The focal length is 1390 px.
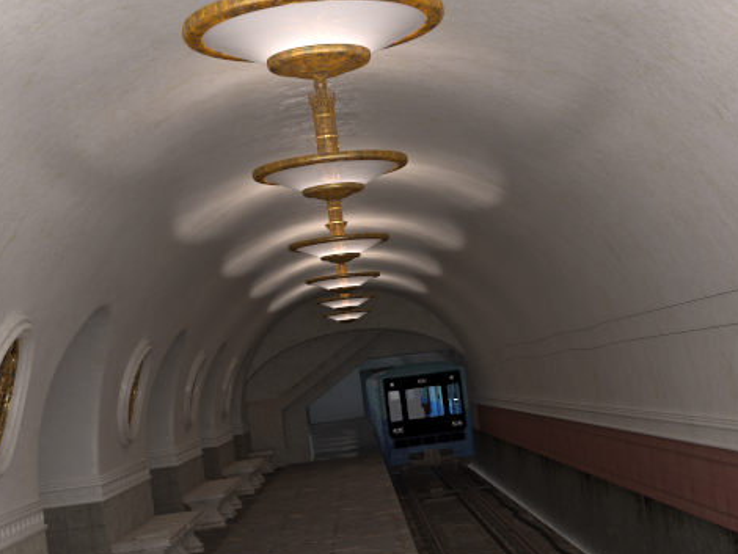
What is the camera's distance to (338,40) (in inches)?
208

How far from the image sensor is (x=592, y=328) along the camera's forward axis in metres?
15.5

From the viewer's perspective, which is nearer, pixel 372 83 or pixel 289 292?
pixel 372 83

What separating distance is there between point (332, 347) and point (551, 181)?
22.4 metres

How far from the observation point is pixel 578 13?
24.4ft

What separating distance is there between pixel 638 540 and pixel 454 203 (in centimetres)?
438

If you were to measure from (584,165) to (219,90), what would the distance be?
290 cm

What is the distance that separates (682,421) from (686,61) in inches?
221

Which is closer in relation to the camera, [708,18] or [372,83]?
[708,18]

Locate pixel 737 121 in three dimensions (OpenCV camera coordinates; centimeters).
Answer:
(199, -84, 747)

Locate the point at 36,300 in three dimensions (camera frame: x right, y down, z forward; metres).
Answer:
(-2.43, 0.18, 10.53)

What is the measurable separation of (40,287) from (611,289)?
563 cm

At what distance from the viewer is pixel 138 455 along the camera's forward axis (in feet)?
56.2

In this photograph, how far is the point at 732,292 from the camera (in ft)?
31.7

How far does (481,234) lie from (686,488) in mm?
5395

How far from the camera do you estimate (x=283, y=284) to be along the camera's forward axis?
83.6ft

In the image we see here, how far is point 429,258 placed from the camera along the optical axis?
22211mm

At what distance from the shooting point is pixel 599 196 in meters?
11.2

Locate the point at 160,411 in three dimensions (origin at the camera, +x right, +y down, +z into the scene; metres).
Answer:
(-3.00, 1.97, 20.44)

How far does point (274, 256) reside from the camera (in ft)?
67.3

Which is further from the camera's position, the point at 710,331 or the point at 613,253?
the point at 613,253

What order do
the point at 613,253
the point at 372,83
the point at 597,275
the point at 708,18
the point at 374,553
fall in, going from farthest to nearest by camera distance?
the point at 374,553, the point at 597,275, the point at 613,253, the point at 372,83, the point at 708,18

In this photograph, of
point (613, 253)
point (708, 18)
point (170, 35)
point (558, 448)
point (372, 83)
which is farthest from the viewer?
point (558, 448)
